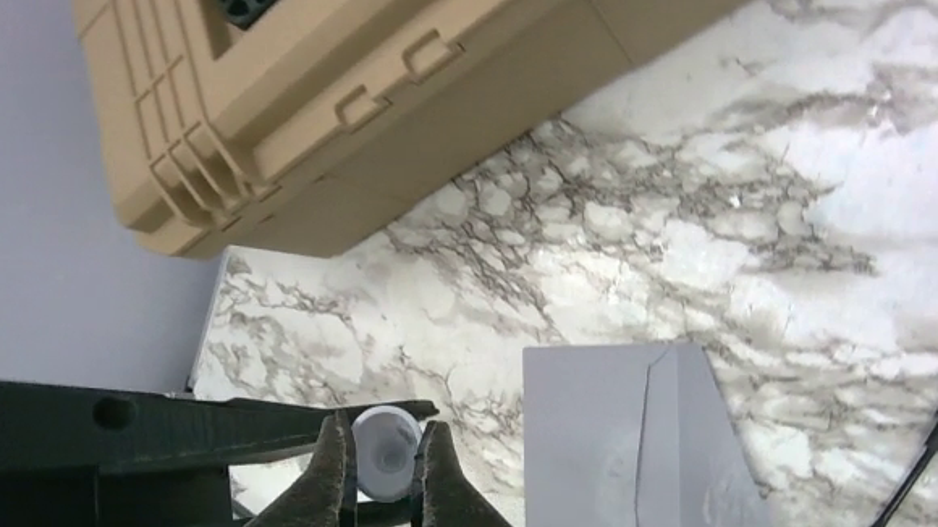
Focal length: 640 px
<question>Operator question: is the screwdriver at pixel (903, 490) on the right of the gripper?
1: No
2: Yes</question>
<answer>2</answer>
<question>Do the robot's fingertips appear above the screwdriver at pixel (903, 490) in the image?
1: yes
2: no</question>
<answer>1</answer>
